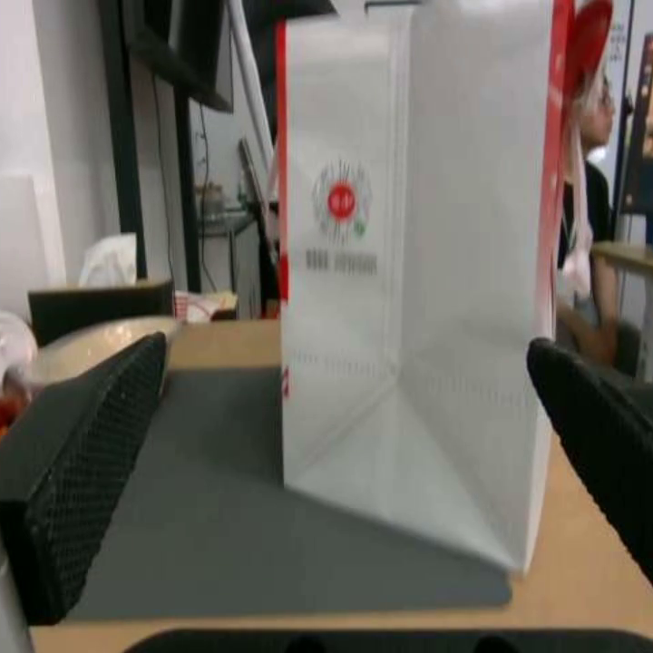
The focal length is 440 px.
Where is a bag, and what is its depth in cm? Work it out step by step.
Pixel: (415, 273)
Edges: (288, 277), (551, 286)
Size in the image = √((551 - 288)² + (286 - 277)²) = 263 px
True size ≈ 18.0 cm
Distance from the camera = focal length × true size / size in the image = 440 × 18.0 / 263 = 30.1 cm
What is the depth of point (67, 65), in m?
0.856
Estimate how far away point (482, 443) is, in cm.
28.9
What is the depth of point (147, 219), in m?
1.081
